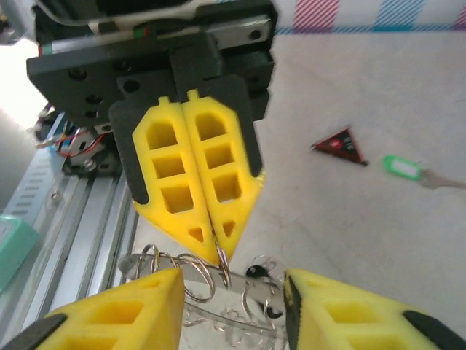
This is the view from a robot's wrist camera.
(1) The green key at 402,168: still ahead of the fingertips after they advance 50 centimetres in the direction they face?
Solution: no
(2) The gripper must shift which way to line up with the dark red triangular scrap at 341,144, left or right?
Solution: right
(3) Tell me the along-axis distance from the gripper's tips to the dark red triangular scrap at 341,144. (Unit: centimetres) No need to be exact. Just the number.
Solution: 27
(4) Relative to my fingertips, how far to the side is the green key at 402,168, in centimetres? No need to be exact.
Solution: 20 right
